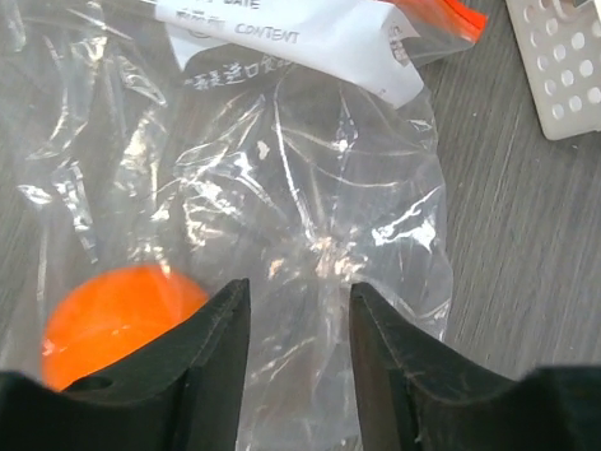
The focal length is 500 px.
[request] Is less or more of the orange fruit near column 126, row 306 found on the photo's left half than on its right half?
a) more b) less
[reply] a
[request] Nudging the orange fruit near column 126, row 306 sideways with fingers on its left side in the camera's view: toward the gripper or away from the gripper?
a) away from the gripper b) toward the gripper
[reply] b
